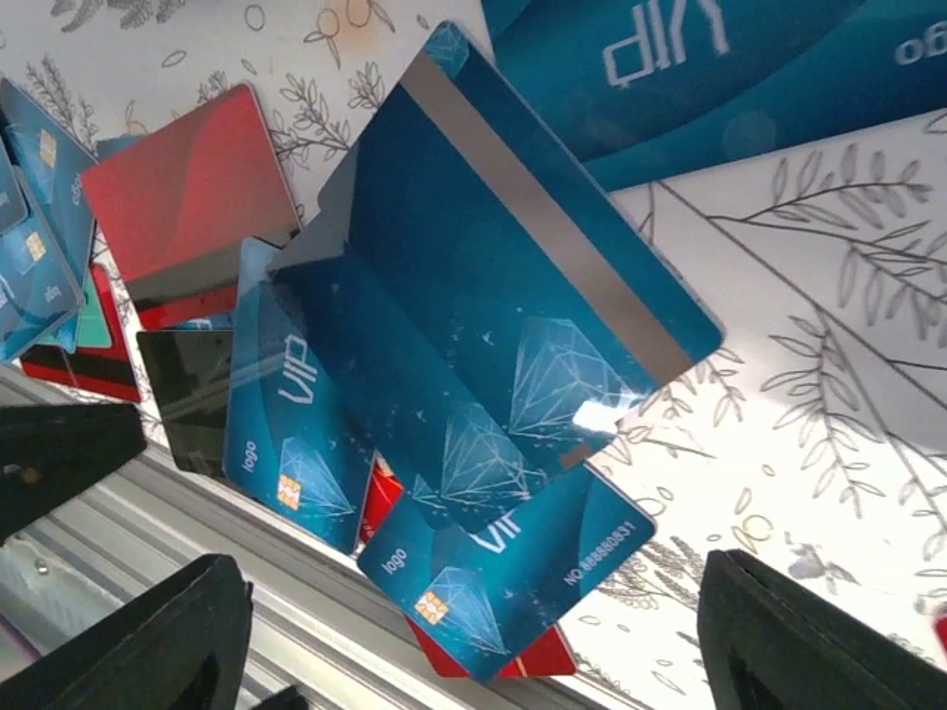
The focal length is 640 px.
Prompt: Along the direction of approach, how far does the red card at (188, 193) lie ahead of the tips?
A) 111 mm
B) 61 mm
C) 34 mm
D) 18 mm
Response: A

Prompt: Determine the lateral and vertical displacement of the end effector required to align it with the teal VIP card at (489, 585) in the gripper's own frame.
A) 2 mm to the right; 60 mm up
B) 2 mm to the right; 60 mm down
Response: B

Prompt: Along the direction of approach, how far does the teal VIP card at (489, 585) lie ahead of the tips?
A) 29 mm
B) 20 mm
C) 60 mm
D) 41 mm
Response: C

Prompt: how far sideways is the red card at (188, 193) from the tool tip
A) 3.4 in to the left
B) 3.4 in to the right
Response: A

